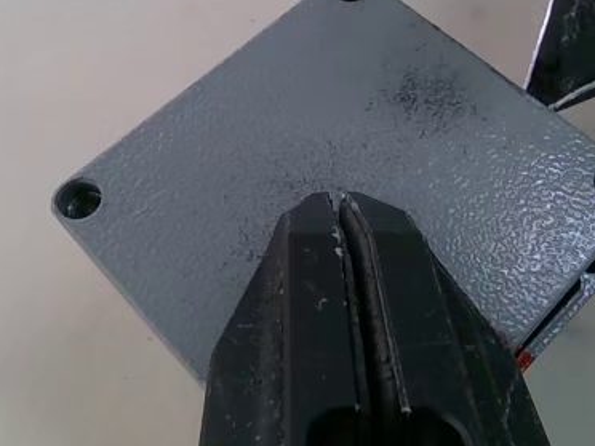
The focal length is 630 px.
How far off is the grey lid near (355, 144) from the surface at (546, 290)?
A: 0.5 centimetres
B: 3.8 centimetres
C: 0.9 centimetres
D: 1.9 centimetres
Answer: B: 3.8 centimetres
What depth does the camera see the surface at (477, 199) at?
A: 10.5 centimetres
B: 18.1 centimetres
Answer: A: 10.5 centimetres
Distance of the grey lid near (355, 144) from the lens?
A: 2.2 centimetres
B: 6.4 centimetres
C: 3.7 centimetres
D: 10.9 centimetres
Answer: D: 10.9 centimetres
